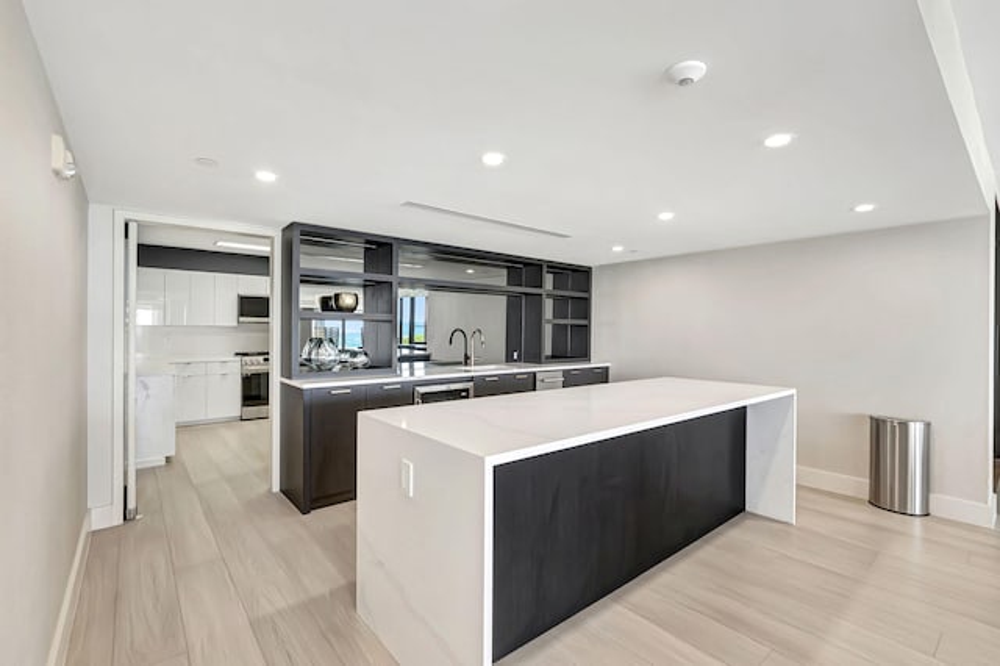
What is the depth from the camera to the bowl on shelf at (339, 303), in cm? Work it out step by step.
Opposite edges: (318, 302), (359, 302)
Physical size across the line of sight ≈ 36.3 cm
Size in the image = 359 − 318 = 41 px
Focal length ≈ 470 px
Depth = focal length × physical size / size in the image = 470 × 36.3 / 41 = 416.1 cm
